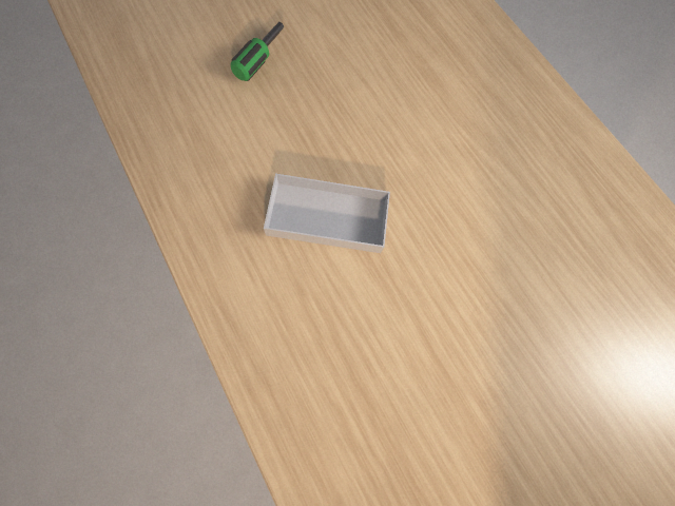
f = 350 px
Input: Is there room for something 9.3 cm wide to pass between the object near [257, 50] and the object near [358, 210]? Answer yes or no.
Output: Yes.
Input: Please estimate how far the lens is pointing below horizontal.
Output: 72 deg.
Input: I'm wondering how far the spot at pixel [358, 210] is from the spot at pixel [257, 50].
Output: 23.5 cm.
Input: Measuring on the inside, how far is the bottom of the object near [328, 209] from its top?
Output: 2.0 cm.
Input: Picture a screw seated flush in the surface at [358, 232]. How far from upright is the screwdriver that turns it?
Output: 0 deg.
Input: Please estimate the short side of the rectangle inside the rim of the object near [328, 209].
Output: 6.3 cm.
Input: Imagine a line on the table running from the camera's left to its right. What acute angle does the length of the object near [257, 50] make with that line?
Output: 59 deg.
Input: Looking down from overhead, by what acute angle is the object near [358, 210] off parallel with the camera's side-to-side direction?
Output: 8 deg.
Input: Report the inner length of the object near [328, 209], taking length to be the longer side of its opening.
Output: 12.5 cm.
